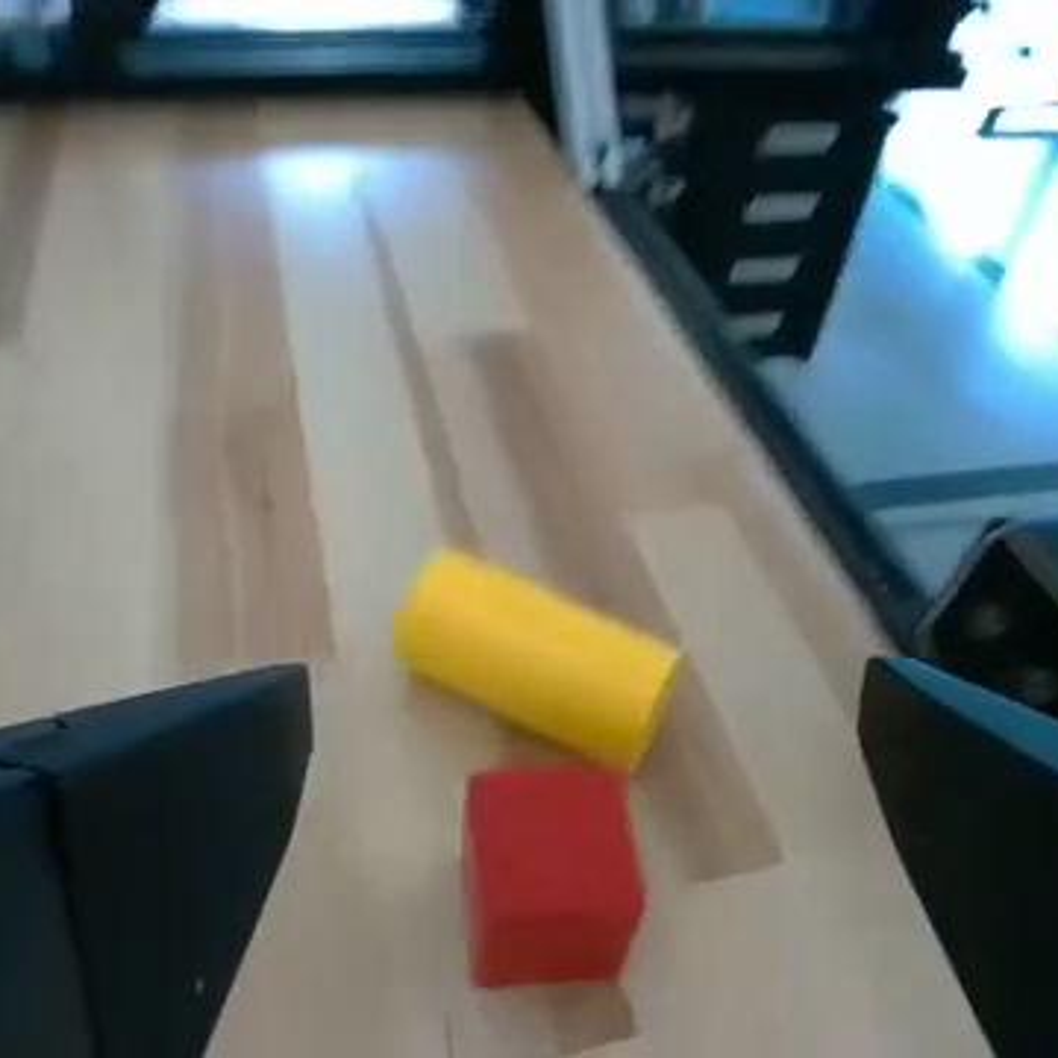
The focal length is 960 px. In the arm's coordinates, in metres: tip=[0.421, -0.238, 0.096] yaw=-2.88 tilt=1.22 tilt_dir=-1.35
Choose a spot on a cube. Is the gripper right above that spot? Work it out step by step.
Cube: at (551, 865)
Going straight down, the gripper lands at: (507, 1052)
Gap right in the picture ≈ 0.005 m
Gap up in the picture ≈ 0.018 m
Picture right, in the arm's axes = (cos(yaw), sin(yaw)) = (cos(-2.88), sin(-2.88)) = (-0.966, -0.259)
Picture up, in the arm's axes = (-sin(yaw), cos(yaw)) = (0.259, -0.966)
Move = gap right × picture right + gap up × picture up = 0.005 × (-0.966, -0.259) + 0.018 × (0.259, -0.966) = (0.000, -0.019) m
Target = tip + move = (0.421, -0.238) + (0.000, -0.019) = (0.421, -0.257) m
Distance to move = √(0.000² + (-0.019)²) = 0.019 m
Lined up (within 0.02 m)? 0.019 < 0.02, so yes
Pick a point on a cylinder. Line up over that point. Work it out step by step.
Cylinder: at (536, 659)
Going straight down, the gripper lands at: (507, 1052)
Gap right in the picture ≈ 0.004 m
Gap up in the picture ≈ 0.068 m
Picture right, in the arm's axes = (cos(yaw), sin(yaw)) = (cos(-2.88), sin(-2.88)) = (-0.966, -0.259)
Picture up, in the arm's axes = (-sin(yaw), cos(yaw)) = (0.259, -0.966)
Move = gap right × picture right + gap up × picture up = 0.004 × (-0.966, -0.259) + 0.068 × (0.259, -0.966) = (0.014, -0.067) m
Target = tip + move = (0.421, -0.238) + (0.014, -0.067) = (0.435, -0.305) m
Distance to move = √(0.014² + (-0.067)²) = 0.068 m
Already lined up (within 0.02 m)? 0.068 ≥ 0.02, so no
